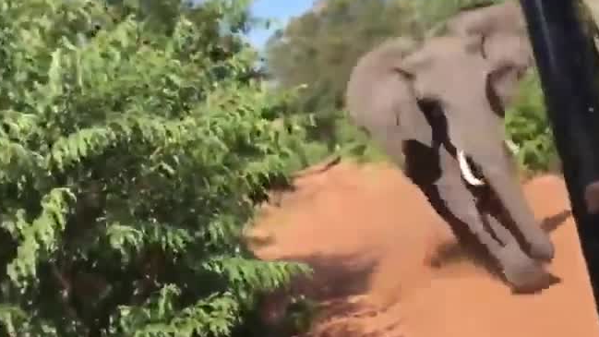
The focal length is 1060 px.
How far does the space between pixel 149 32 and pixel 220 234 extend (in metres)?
1.53

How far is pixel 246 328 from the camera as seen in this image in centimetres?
551

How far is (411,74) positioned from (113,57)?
2249mm

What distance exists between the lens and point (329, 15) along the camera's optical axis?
28.6m

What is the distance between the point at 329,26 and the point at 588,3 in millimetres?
27294

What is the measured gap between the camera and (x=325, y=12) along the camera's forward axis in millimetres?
28586

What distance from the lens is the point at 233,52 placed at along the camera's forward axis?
6363mm

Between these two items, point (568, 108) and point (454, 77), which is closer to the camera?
point (568, 108)

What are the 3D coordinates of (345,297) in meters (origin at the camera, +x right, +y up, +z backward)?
(0.28, -0.78, -6.46)

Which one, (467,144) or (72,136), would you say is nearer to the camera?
(72,136)

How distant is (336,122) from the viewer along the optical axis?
20010 millimetres

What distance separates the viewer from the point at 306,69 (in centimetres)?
2646

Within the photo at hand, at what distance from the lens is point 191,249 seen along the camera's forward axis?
4.63 metres

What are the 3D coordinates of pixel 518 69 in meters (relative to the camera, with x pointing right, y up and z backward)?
(1.29, 0.58, -6.20)

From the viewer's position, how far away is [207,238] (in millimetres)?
4673

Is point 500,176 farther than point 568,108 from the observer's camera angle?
Yes

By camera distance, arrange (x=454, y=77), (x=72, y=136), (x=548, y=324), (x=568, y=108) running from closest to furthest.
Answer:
(x=568, y=108)
(x=72, y=136)
(x=548, y=324)
(x=454, y=77)

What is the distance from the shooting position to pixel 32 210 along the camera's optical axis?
3.76 meters

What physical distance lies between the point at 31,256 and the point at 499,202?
103 inches

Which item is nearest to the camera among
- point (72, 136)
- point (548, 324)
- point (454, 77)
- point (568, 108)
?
point (568, 108)

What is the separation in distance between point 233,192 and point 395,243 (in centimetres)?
332

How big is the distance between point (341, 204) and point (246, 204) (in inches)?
232

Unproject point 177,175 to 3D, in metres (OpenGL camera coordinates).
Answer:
(-0.49, -0.03, -4.37)
